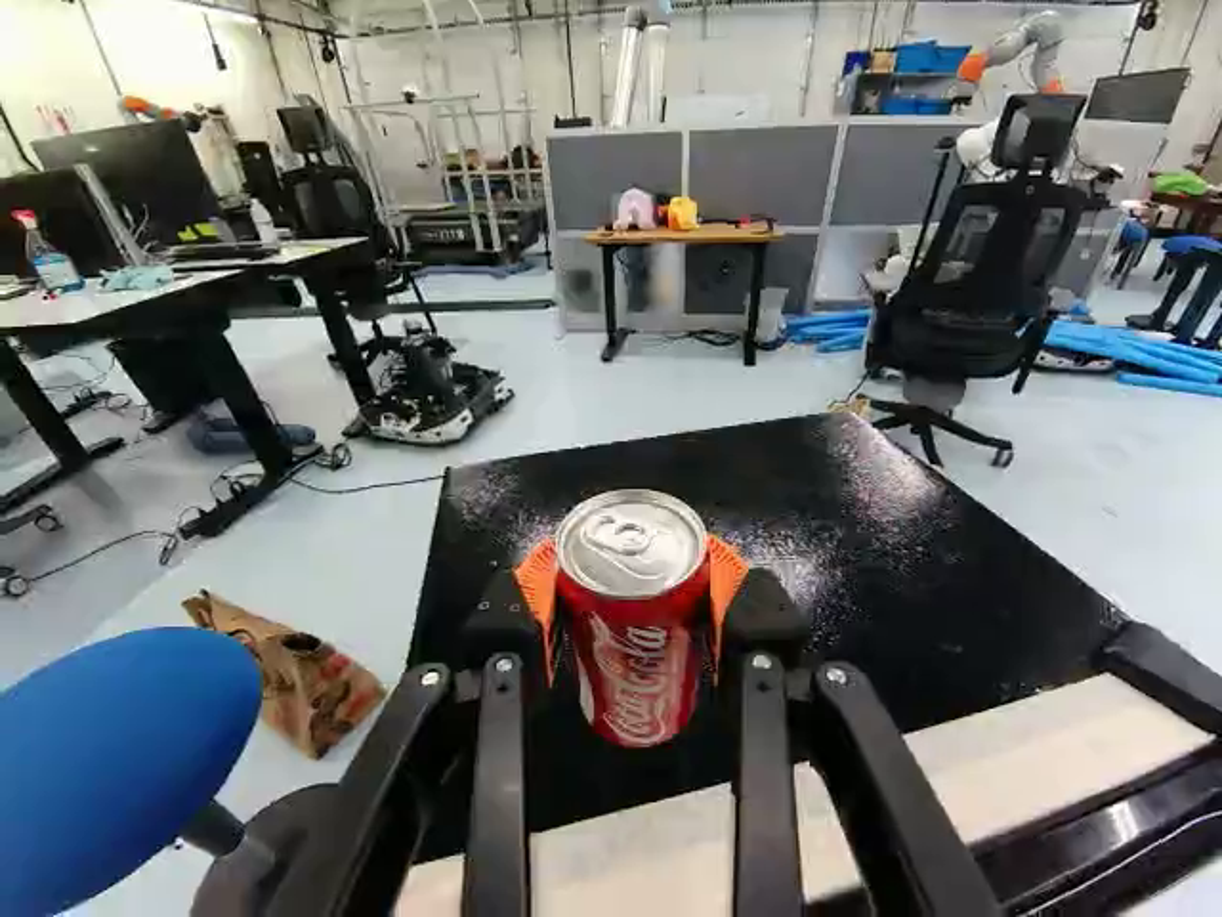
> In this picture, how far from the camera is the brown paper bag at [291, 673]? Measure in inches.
35.5 inches.
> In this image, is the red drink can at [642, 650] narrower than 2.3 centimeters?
No.
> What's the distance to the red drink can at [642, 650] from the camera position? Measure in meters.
0.160 meters.
